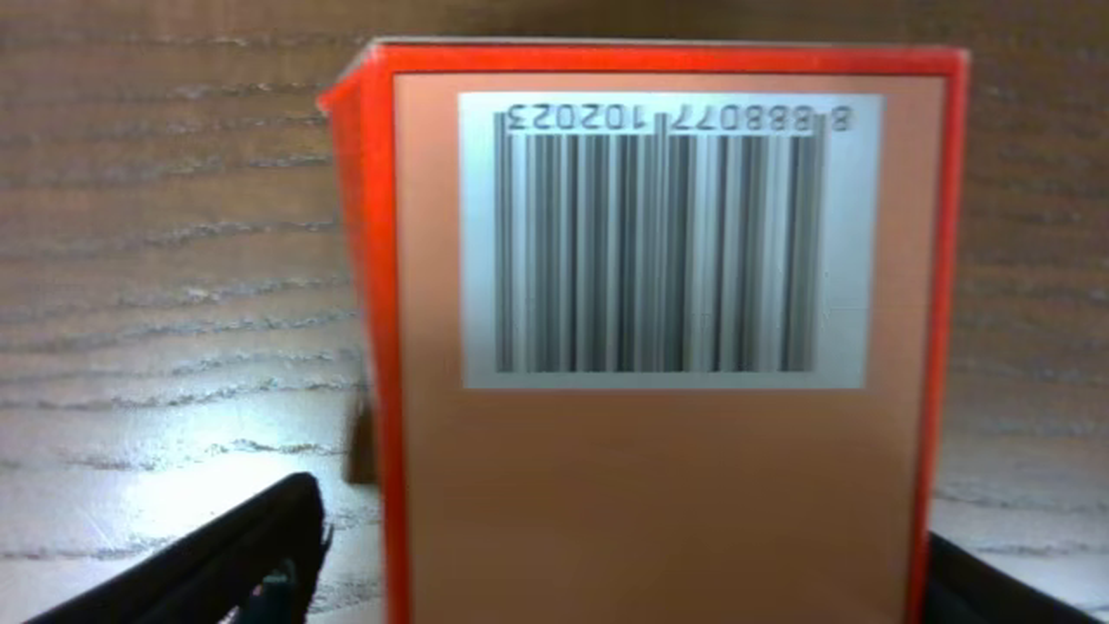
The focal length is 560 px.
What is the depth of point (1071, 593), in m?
0.11
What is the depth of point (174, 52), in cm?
9.0
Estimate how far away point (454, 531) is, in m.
0.06
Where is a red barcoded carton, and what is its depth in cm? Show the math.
Pixel: (648, 214)
Endpoints: (369, 331), (946, 331)
Size in pixels = 946 - 369 = 577 px
Real size ~ 6.1 cm
Distance = focal length * real size / size in pixels = 560 * 6.1 / 577 = 5.9 cm
